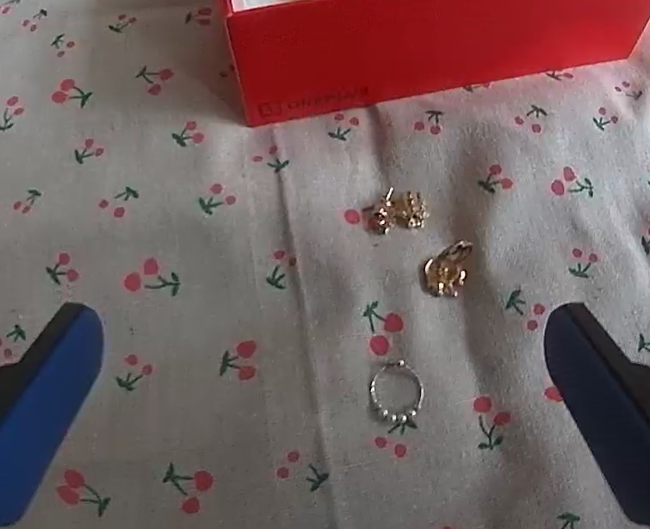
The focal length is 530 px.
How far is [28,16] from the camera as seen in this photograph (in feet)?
0.68

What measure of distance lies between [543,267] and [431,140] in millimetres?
62

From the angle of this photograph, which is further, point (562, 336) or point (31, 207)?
point (31, 207)

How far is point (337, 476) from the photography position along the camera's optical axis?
0.479 feet

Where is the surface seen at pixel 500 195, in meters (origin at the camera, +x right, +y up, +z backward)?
(0.062, 0.023, -0.180)

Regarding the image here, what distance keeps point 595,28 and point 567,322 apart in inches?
5.66

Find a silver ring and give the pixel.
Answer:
[393,394]

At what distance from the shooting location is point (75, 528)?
139 mm

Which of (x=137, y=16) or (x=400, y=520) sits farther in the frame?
(x=137, y=16)

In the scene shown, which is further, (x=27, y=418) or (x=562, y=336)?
(x=562, y=336)

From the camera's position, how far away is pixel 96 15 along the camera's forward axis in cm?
20.4

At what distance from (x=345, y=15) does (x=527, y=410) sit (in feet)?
0.45

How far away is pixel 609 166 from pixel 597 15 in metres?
0.06

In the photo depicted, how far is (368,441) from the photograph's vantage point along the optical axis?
5.93 inches

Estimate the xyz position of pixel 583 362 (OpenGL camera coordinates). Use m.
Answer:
(0.049, -0.021, -0.092)

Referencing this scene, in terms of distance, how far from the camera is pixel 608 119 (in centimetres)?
18.6

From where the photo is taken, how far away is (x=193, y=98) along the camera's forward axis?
19.0 centimetres

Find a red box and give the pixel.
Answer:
(447,41)

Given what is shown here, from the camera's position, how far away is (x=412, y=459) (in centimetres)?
14.8
